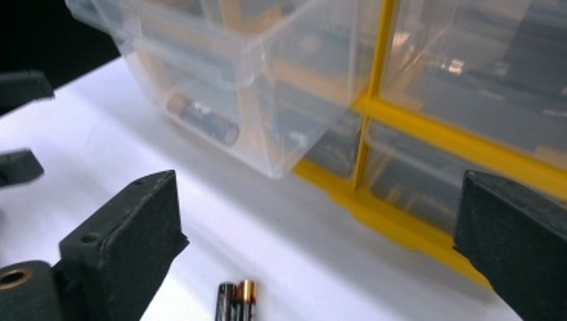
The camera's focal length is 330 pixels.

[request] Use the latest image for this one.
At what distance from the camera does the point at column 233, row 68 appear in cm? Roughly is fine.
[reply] 11 centimeters.
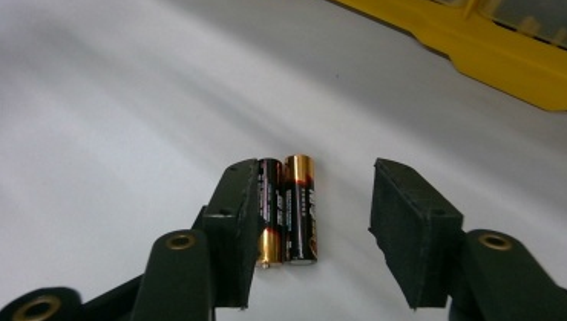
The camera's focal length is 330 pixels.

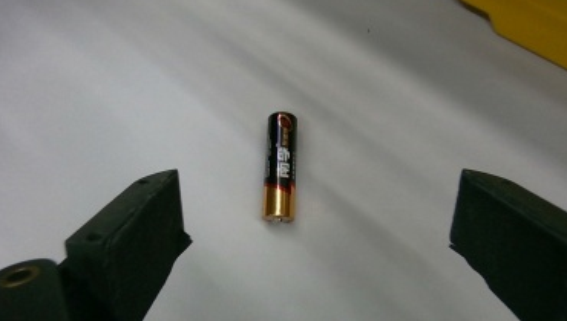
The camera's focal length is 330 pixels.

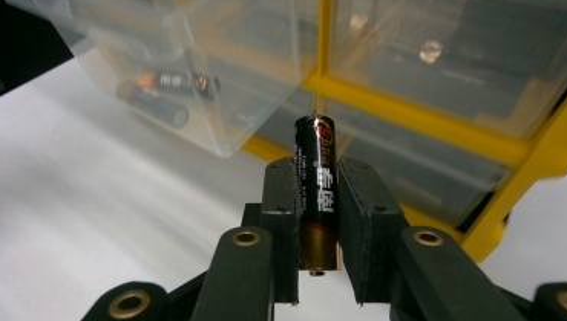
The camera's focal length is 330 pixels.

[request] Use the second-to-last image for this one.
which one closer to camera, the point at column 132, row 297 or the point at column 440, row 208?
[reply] The point at column 132, row 297.
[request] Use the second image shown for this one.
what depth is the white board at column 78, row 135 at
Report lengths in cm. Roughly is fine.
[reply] 20 centimeters.
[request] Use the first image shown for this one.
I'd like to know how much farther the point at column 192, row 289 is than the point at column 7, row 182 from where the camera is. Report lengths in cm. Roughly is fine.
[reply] 5 centimeters.
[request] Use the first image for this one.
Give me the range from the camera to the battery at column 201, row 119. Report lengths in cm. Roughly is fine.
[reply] 18 centimeters.
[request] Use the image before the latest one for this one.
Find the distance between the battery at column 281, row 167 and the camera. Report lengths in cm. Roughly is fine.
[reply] 15 centimeters.
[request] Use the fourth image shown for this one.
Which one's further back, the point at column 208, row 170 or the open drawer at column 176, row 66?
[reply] The point at column 208, row 170.
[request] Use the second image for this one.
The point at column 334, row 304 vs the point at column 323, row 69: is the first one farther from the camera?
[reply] No.
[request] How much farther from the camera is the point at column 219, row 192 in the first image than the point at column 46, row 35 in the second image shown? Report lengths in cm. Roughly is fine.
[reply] 8 centimeters.
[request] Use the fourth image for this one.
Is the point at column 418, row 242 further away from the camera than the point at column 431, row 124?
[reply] No.
